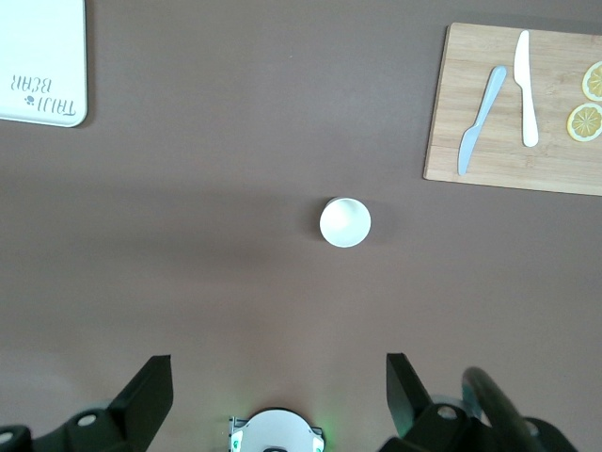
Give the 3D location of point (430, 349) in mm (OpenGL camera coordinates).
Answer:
(242, -232, -689)

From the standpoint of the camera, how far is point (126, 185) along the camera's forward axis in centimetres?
62.2

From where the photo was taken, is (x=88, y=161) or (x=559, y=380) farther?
(x=559, y=380)

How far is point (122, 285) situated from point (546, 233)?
76.6 cm

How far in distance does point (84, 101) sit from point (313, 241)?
1.456 feet

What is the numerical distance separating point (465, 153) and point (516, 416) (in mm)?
562

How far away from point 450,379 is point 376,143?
0.474 meters

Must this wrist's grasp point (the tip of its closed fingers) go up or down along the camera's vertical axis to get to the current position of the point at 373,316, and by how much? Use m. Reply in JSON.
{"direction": "down", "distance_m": 0.106}

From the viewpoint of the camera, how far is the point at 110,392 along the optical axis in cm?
71.7

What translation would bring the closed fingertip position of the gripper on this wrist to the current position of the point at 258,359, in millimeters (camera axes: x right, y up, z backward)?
(-75, -193, -533)

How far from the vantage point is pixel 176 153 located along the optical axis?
609mm

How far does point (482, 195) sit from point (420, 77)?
0.731 ft

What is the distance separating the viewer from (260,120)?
23.46 inches

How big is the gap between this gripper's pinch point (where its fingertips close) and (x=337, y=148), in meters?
0.486

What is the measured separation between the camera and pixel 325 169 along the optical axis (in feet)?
2.014

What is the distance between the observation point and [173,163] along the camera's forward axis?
24.14 inches

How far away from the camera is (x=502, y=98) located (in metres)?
0.574

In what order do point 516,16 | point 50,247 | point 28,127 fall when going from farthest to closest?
1. point 50,247
2. point 28,127
3. point 516,16

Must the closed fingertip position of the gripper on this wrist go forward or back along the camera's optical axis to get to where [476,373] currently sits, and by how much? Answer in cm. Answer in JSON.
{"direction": "back", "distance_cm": 3.3}

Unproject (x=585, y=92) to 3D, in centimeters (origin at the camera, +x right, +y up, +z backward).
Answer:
(44.8, 21.4, -57.2)

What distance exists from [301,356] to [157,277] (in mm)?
306

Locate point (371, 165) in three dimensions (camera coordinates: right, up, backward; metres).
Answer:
(0.114, 0.104, -0.611)

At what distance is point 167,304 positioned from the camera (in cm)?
67.2

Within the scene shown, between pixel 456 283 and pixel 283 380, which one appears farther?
pixel 283 380

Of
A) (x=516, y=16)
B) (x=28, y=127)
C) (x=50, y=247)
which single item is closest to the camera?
(x=516, y=16)

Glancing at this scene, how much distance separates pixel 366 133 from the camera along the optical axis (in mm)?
599
